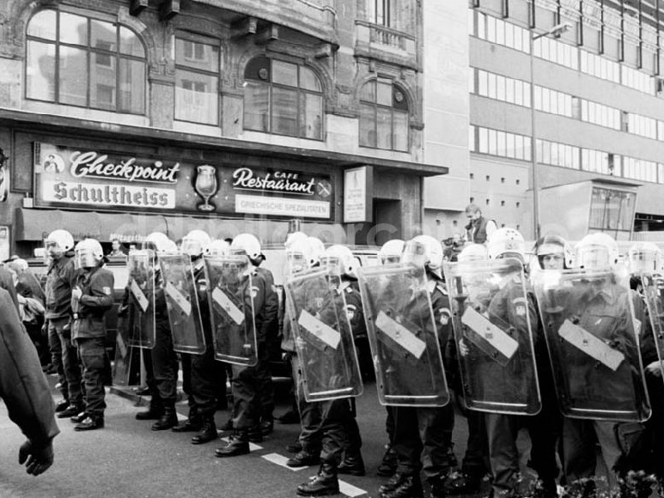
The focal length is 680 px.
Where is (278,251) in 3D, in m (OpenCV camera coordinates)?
(-0.88, 0.04, 11.41)

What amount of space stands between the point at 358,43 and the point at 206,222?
822 cm

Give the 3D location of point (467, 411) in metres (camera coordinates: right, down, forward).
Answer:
(1.06, 1.28, 5.32)

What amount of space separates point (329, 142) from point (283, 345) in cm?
1547

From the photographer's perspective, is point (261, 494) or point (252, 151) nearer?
point (261, 494)

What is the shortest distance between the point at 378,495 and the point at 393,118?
19.6 meters

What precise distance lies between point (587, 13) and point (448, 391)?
38.2 meters

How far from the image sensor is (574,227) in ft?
99.2

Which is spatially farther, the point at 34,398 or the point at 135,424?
the point at 135,424

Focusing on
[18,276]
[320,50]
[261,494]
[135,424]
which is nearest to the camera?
[261,494]

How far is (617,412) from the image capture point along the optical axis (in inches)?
159

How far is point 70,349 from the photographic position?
26.6 ft

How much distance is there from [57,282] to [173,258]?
6.18ft

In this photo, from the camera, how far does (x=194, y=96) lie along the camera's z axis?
1908 cm

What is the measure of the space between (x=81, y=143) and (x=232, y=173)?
424 centimetres

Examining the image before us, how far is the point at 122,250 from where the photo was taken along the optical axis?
56.3 feet

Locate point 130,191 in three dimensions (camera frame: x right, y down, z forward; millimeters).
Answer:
(-5200, -1479, 17984)

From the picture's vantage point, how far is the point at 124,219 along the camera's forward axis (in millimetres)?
17652

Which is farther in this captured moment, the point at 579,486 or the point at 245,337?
the point at 245,337

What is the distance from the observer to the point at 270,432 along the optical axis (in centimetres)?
725

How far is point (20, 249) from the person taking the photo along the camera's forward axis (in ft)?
53.0

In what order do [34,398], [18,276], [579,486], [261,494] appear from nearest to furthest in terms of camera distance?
[34,398]
[579,486]
[261,494]
[18,276]

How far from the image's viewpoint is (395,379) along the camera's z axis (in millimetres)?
4900
